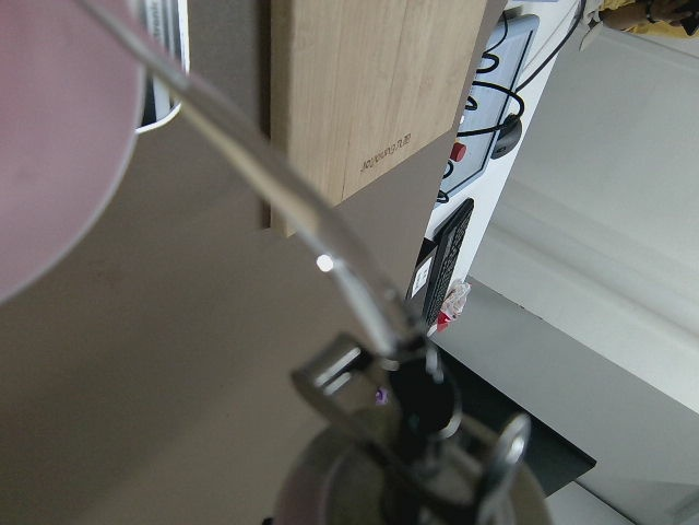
Prompt: Say which is nearer to the lens: the point at column 165, row 67 or the point at column 16, row 415.
Response: The point at column 165, row 67 is closest.

Prompt: What's the camera's distance to the point at column 66, row 351? Report lengths in centimetres.
Response: 27.4 centimeters from the camera.

Prompt: Which is the far one, the point at column 222, row 349 or the point at column 272, row 105?
Response: The point at column 222, row 349 is farther.

Prompt: What's the camera depth reading for the point at column 176, row 257? Report lengths in centimetres.
Response: Its depth is about 30.7 centimeters.

Prompt: From the camera, how far is the point at column 480, row 93? Report lengths in centimetres.
Response: The depth is 77.3 centimeters.

